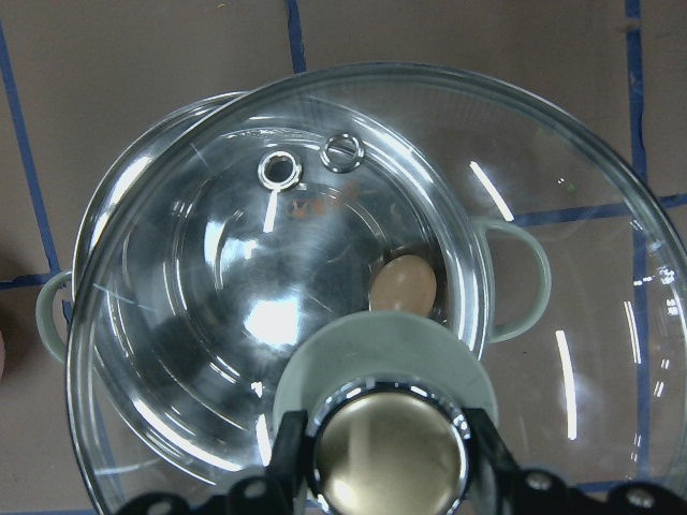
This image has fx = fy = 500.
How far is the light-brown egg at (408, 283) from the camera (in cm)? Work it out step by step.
Real span: about 3.6 cm
Edge pixels: (374, 280), (436, 287)
Span in the image = sqrt((436 - 374)^2 + (287 - 280)^2) = 62 px
Distance = focal length * real span / span in the image = 500 * 3.6 / 62 = 29.0 cm
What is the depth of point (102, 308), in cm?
20.4
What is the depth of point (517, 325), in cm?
27.5
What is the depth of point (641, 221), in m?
0.186
